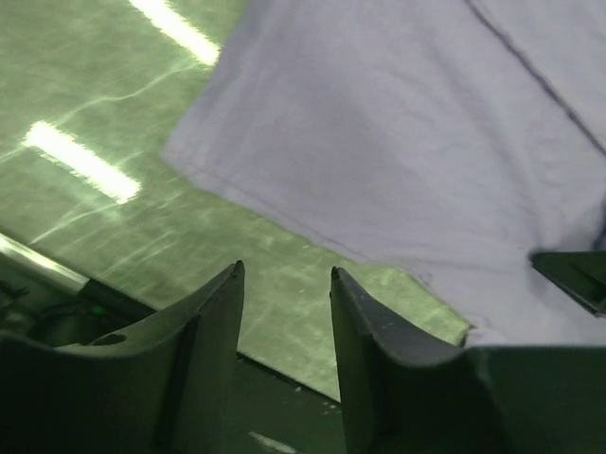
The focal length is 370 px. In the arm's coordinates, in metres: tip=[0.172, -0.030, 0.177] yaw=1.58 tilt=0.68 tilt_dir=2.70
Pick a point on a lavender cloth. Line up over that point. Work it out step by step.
Lavender cloth: at (380, 125)
Where the gripper would land: (227, 196)
Gap right in the image ≈ 0.136 m
Gap up in the image ≈ 0.057 m
Image right, in the arm's axes = (cos(yaw), sin(yaw)) = (cos(1.58), sin(1.58)) = (-0.009, 1.000)
Image up, in the arm's axes = (-sin(yaw), cos(yaw)) = (-1.000, -0.009)
Move = gap right × image right + gap up × image up = 0.136 × (-0.009, 1.000) + 0.057 × (-1.000, -0.009) = (-0.058, 0.135) m
Target = tip + move = (0.172, -0.030) + (-0.058, 0.135) = (0.114, 0.105) m
Distance to move = √((-0.058)² + 0.135²) = 0.147 m
Lined up before the move (within 0.02 m)? 0.147 ≥ 0.02, so no
